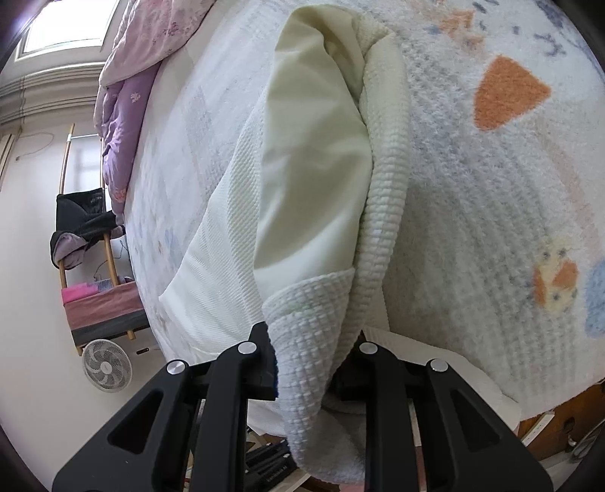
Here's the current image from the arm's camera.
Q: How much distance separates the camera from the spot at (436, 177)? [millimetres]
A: Around 113 mm.
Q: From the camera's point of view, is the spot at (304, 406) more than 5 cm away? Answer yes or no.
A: yes
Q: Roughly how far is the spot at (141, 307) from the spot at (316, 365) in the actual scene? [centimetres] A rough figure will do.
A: Somewhere around 179 cm.
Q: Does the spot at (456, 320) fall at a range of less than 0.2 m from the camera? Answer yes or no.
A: yes
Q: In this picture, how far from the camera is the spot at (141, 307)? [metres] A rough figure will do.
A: Around 1.36 m.
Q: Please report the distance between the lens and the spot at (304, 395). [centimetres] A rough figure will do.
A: Close to 7 cm.
